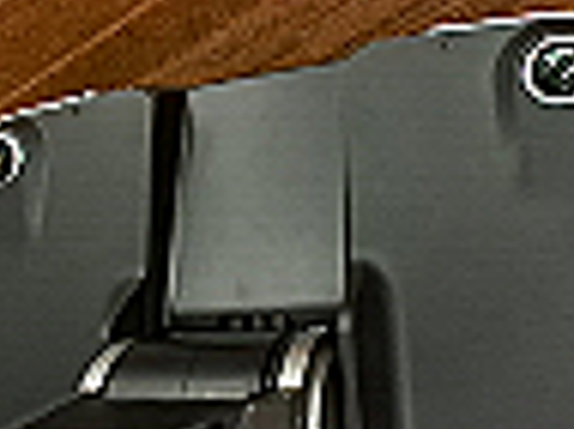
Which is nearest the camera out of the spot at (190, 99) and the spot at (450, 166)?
the spot at (450, 166)
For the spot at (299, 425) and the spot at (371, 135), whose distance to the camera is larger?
the spot at (371, 135)
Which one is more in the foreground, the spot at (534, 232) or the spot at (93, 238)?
the spot at (534, 232)
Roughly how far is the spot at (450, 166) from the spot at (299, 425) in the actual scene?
approximately 21.3 cm
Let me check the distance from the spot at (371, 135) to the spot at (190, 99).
approximately 21.5 cm
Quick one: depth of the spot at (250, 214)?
approximately 50.8 cm
